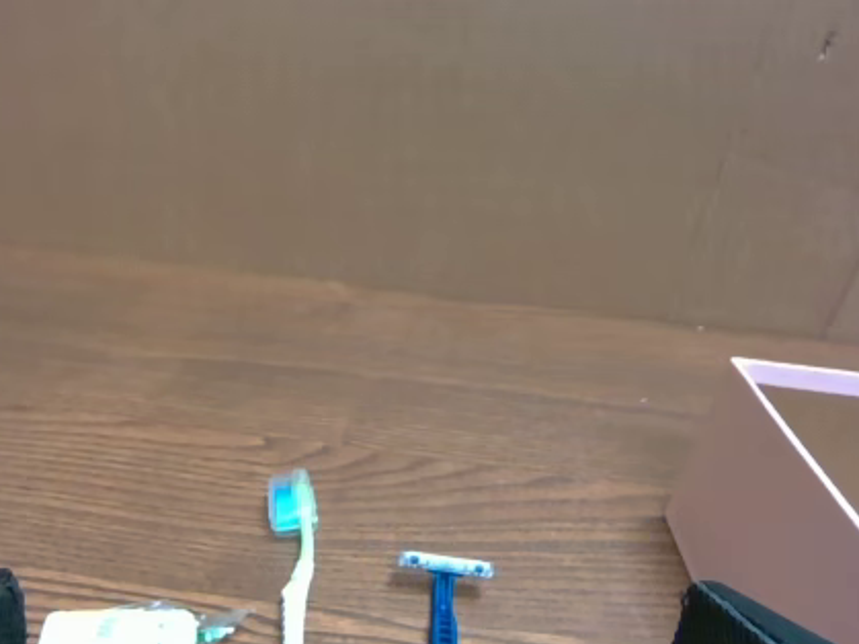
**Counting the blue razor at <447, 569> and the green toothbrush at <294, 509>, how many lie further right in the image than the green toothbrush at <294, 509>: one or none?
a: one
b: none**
a

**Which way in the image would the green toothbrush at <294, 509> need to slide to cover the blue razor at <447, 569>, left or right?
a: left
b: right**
b

